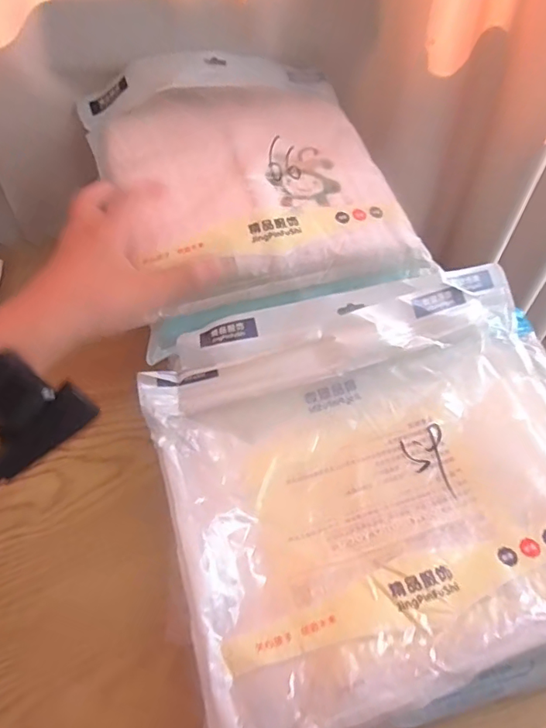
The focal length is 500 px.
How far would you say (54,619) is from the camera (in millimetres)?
366

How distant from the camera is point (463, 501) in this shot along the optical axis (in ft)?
1.218

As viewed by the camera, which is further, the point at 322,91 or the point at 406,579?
the point at 322,91

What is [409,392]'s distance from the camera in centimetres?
41.6

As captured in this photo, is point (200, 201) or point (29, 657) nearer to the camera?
point (29, 657)

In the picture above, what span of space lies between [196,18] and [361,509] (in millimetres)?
467

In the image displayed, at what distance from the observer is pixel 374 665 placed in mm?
294

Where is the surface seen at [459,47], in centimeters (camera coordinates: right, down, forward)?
(18.5, -31.4, 49.8)

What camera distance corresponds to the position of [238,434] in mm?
388

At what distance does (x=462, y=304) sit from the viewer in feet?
1.406

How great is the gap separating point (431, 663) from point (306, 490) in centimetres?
13.1

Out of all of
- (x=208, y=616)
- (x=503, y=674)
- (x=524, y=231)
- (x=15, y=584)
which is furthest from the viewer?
(x=524, y=231)

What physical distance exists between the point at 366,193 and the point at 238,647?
1.267 feet

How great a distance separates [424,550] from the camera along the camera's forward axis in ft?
1.132

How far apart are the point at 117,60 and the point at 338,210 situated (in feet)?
0.853

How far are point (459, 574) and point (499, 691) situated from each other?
0.084 metres

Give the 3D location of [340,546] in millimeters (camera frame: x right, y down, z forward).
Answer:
(46, 125, 346)

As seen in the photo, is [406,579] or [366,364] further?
[366,364]

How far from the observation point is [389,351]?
408 mm

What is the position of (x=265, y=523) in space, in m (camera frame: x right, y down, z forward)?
(-0.005, 0.111, 0.352)

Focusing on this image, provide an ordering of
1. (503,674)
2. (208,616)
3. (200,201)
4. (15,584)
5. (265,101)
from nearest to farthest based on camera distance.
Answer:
(208,616)
(503,674)
(15,584)
(200,201)
(265,101)

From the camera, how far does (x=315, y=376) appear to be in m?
0.399

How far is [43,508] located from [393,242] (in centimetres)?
37.4
